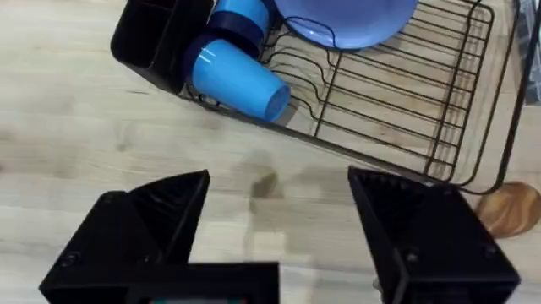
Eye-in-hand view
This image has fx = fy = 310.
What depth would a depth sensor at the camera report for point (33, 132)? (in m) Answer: 0.460
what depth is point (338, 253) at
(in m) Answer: 0.426
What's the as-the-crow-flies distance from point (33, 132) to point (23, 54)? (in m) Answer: 0.126
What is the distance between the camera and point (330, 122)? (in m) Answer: 0.452
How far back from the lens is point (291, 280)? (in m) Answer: 0.422
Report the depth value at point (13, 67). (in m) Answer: 0.475
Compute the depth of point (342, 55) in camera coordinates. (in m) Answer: 0.465
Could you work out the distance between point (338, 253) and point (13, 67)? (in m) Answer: 0.562
